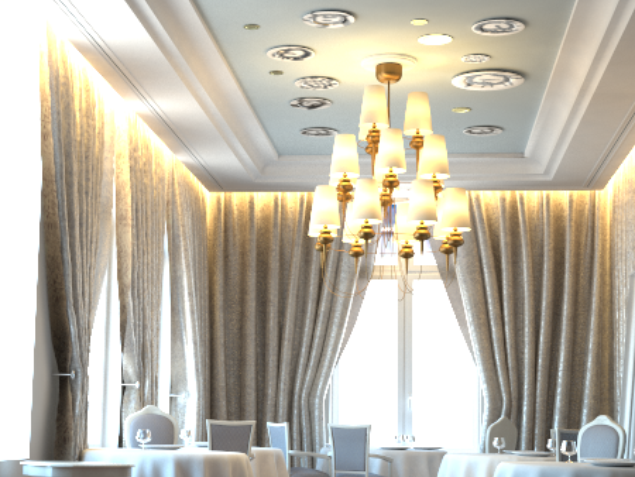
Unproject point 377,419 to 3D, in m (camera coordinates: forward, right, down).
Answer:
(22.45, 1.06, 3.24)

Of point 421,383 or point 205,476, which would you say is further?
point 421,383

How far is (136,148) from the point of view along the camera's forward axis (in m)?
12.5

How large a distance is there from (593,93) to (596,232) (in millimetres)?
4675

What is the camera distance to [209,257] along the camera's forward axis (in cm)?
1634

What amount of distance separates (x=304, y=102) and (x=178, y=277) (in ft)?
9.96

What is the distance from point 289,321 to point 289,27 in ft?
20.2

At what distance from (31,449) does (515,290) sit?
310 inches

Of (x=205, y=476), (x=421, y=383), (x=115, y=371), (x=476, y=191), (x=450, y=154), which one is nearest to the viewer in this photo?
(x=205, y=476)

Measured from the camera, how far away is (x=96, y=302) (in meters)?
11.0

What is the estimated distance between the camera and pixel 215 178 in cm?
1533

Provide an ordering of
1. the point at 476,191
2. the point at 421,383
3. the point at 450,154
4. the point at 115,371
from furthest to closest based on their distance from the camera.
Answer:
1. the point at 421,383
2. the point at 476,191
3. the point at 450,154
4. the point at 115,371

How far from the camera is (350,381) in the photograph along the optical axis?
74.1ft

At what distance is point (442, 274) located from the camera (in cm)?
1596

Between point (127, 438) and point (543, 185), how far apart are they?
6587 millimetres

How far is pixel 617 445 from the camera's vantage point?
10.6 m

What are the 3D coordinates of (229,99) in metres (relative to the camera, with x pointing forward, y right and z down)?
(12.39, -0.88, -1.38)

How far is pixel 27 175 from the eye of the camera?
9.86 meters

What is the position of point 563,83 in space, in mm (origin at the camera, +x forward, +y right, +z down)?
(11803, 2264, -1426)

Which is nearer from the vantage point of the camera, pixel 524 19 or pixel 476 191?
pixel 524 19

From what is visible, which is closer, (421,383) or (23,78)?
(23,78)

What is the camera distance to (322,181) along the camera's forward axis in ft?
50.7

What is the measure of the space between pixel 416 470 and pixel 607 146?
13.4 feet
